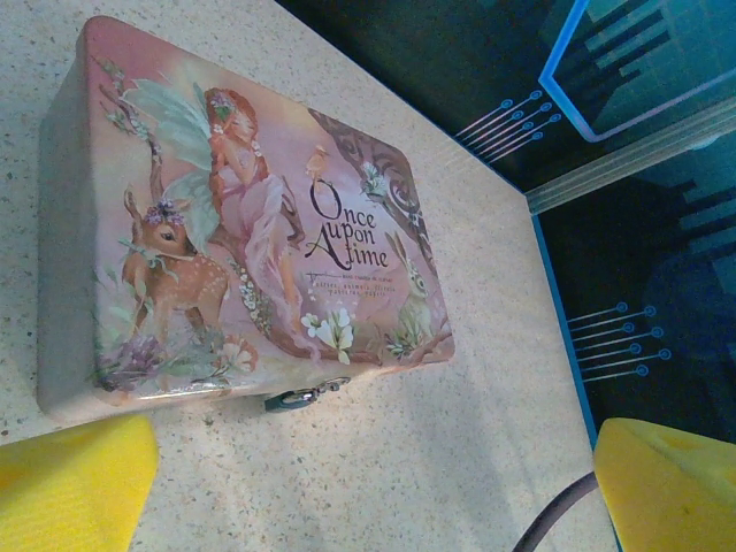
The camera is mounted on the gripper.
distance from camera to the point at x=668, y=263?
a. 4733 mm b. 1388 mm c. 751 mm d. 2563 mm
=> c
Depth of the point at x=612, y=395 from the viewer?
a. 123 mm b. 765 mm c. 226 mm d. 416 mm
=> b
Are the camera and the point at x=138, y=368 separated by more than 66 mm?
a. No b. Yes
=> b
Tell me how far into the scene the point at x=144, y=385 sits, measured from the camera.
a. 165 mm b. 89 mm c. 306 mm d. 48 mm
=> a
